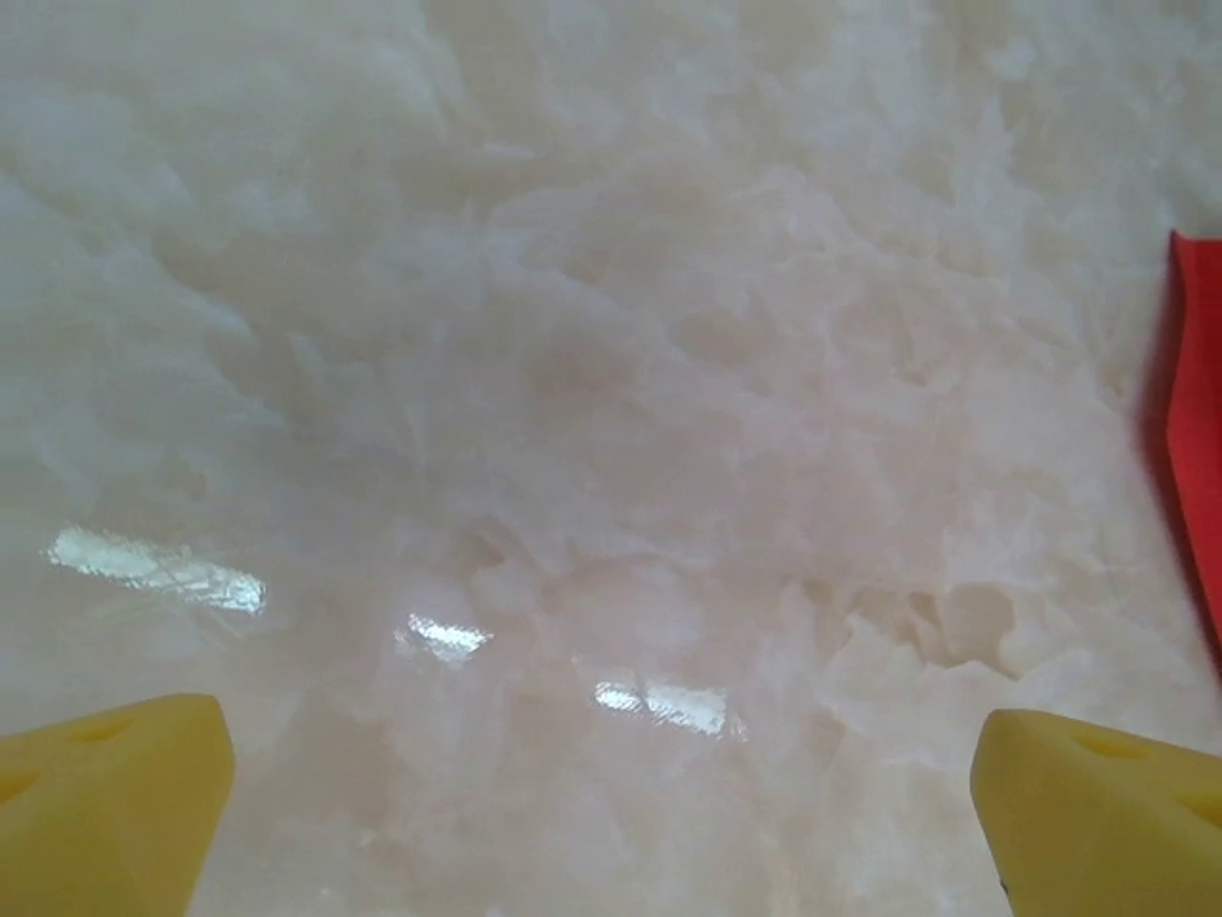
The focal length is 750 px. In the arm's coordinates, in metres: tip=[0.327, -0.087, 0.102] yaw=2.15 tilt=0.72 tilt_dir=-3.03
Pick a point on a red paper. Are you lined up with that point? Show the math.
Red paper: pixel (1194, 421)
Where the gripper would land if lowered vertically: (460, 671)
Offset right in the picture ≈ 0.247 m
Offset up in the picture ≈ 0.078 m
Picture right, in the arm's axes = (cos(yaw), sin(yaw)) = (cos(2.15), sin(2.15)) = (-0.547, 0.837)
Picture up, in the arm's axes = (-sin(yaw), cos(yaw)) = (-0.837, -0.547)
Move = offset right · picture right + offset up · picture up = 0.247 · (-0.547, 0.837) + 0.078 · (-0.837, -0.547) = (-0.200, 0.164) m
New position = tip + move = (0.327, -0.087) + (-0.200, 0.164) = (0.127, 0.077) m
Length of the move = √((-0.200)² + 0.164²) = 0.259 m
Lined up (within 0.02 m)? 0.259 ≥ 0.02, so no
